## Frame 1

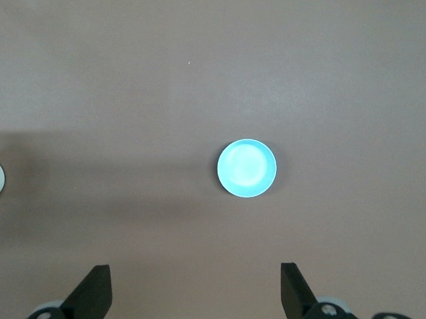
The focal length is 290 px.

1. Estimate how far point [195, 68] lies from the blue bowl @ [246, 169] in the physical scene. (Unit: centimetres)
I get 23.8cm.
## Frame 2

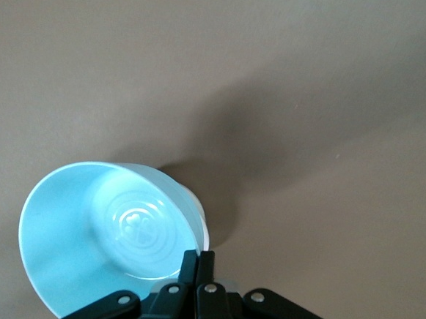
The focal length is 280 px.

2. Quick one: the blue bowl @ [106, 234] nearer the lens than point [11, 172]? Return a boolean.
true
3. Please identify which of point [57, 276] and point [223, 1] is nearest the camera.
Point [57, 276], by the look of it.
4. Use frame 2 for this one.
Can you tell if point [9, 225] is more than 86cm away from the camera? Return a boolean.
false
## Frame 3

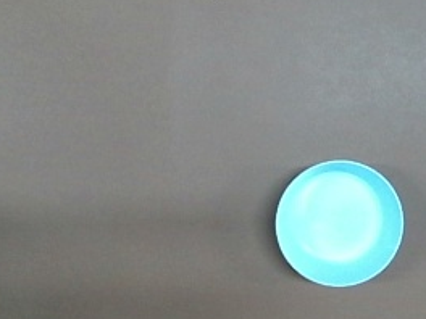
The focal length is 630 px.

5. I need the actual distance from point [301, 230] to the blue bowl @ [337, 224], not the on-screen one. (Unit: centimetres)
That's roughly 3.7cm.
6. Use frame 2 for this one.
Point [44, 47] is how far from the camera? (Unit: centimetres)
28.7cm.
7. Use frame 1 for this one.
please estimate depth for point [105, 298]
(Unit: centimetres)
Point [105, 298] sits about 14.1cm away.
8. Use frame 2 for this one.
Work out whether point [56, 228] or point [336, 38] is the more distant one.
Point [336, 38], by depth.
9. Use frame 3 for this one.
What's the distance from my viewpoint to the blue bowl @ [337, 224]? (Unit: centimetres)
I'd estimate 61.0cm.
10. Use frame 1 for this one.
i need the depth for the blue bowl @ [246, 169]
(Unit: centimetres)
I'd estimate 62.1cm.
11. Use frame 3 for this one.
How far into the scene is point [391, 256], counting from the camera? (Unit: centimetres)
The depth is 57.7cm.
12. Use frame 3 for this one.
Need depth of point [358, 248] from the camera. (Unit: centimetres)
It's roughly 60.6cm from the lens.
